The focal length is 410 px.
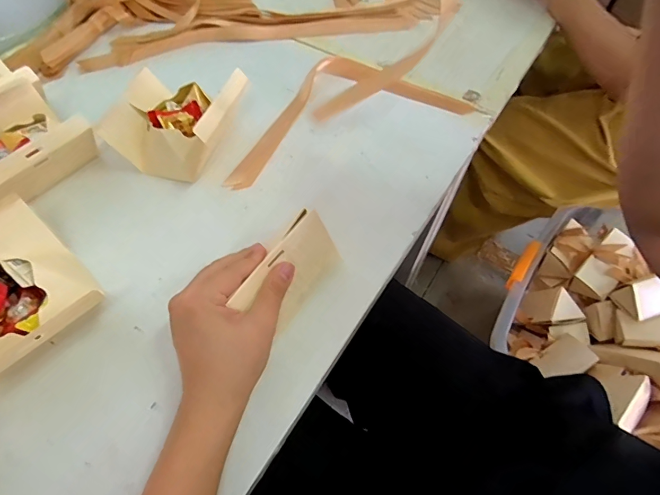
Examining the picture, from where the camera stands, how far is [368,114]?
0.57 metres

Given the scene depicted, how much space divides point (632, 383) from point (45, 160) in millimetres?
890

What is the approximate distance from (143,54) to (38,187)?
306mm

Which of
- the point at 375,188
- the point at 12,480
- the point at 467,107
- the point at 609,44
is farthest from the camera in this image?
the point at 609,44

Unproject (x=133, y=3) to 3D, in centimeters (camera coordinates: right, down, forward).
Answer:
(-33.3, -41.4, 67.7)

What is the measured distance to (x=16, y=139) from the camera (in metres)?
0.47

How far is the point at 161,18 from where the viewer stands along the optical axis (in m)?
0.68

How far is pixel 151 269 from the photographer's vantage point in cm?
43.4

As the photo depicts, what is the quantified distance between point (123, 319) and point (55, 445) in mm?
118

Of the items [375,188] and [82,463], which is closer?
[82,463]

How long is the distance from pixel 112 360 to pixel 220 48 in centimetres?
49.9

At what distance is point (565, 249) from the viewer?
856mm

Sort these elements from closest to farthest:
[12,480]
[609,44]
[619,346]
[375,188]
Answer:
[12,480], [375,188], [609,44], [619,346]

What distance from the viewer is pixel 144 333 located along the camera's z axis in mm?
394

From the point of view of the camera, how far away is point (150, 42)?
0.64 metres

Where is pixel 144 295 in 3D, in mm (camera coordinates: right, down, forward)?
(-194, 51, 417)

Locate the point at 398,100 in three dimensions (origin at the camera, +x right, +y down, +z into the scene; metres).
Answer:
(0.099, -0.215, 0.597)

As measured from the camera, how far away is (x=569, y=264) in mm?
852

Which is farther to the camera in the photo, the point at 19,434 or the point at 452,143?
the point at 452,143

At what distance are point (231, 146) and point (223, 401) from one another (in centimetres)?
35.7

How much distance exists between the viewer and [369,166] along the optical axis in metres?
0.54

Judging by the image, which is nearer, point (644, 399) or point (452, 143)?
point (452, 143)

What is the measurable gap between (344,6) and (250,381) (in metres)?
0.68
